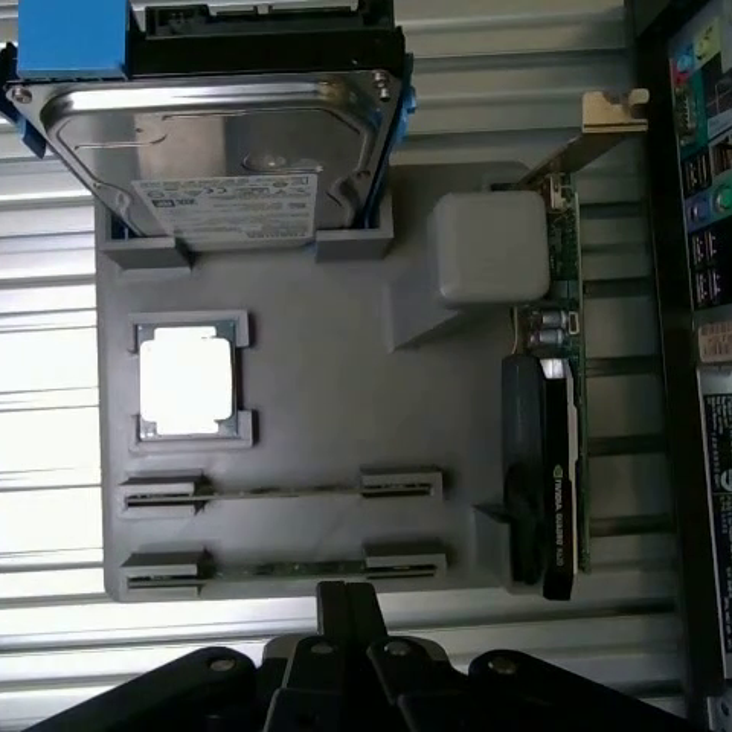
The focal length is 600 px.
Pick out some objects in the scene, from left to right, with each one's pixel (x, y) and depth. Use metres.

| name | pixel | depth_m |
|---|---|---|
| silver hard drive | [205, 163] | 0.185 |
| gray plastic tray | [360, 458] | 0.289 |

